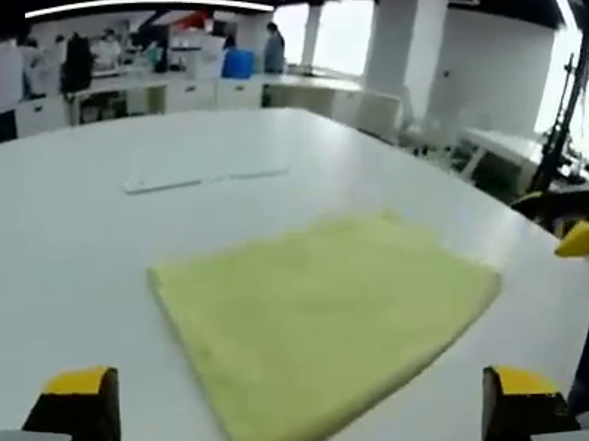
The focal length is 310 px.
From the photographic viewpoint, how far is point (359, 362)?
0.232 metres

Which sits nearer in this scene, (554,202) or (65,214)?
(554,202)

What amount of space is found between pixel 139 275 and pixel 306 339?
180 millimetres

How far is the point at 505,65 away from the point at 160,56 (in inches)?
213.45

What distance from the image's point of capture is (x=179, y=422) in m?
0.170

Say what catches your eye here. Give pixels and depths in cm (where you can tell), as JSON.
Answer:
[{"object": "thin pale strip", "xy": [204, 177], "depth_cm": 52.0}, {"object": "yellow garment", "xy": [322, 320], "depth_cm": 26.7}, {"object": "light stand", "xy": [573, 99]}]

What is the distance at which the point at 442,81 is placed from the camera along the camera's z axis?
402.6 centimetres

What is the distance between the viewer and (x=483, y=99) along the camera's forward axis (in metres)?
3.613

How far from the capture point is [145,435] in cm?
15.4

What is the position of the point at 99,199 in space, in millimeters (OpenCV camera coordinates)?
(-299, -37, 416)

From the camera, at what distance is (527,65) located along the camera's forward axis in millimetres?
2967

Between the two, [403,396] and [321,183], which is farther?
[321,183]

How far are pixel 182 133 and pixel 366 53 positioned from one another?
187.23 inches

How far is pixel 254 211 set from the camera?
0.436 meters

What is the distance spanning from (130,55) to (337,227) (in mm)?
6160

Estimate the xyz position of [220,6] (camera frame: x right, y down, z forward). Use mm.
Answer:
(-1490, -4372, 5173)

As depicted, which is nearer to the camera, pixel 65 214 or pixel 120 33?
pixel 65 214

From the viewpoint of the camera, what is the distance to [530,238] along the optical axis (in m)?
0.495
